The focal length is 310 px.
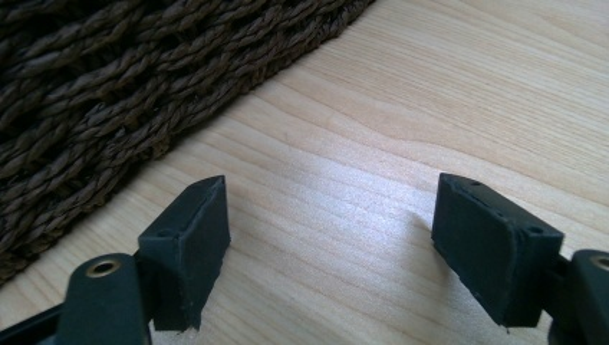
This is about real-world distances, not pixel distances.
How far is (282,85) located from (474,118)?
3.44 inches

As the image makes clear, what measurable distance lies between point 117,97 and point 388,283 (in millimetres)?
102

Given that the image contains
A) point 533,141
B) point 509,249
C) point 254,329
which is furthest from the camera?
point 533,141

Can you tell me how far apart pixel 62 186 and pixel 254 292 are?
68 mm

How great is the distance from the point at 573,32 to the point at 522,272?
17.3 centimetres

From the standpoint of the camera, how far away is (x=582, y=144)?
0.423ft

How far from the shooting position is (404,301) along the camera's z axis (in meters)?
0.099

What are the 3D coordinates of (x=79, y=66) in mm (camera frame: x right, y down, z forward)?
(-60, -28, 83)

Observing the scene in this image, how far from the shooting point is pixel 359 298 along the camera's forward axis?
9.9cm

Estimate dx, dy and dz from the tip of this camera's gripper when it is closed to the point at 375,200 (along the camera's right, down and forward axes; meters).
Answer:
(0.018, 0.004, 0.004)

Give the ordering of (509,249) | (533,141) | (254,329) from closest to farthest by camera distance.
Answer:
(509,249) → (254,329) → (533,141)

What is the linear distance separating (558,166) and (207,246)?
135mm

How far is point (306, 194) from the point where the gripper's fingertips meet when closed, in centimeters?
1.0

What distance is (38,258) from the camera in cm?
10.5

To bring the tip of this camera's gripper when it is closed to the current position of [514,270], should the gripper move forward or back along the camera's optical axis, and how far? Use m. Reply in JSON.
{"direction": "back", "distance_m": 0.049}

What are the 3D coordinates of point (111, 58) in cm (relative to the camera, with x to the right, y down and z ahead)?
(-5.4, -3.2, 8.8)

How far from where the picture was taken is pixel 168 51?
3.92 inches

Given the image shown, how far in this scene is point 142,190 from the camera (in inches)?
4.67

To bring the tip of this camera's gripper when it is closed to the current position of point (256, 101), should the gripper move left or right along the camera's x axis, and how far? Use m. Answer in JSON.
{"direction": "left", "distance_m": 0.030}

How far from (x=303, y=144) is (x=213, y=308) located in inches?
2.71

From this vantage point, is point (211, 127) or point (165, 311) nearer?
point (165, 311)

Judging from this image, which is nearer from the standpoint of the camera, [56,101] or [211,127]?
[56,101]

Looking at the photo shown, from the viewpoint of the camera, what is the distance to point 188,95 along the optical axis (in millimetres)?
116

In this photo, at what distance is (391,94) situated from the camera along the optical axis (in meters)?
0.143

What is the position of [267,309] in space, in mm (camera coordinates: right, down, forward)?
(-11, 43, 97)

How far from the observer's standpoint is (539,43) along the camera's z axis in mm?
162

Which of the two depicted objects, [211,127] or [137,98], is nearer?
[137,98]
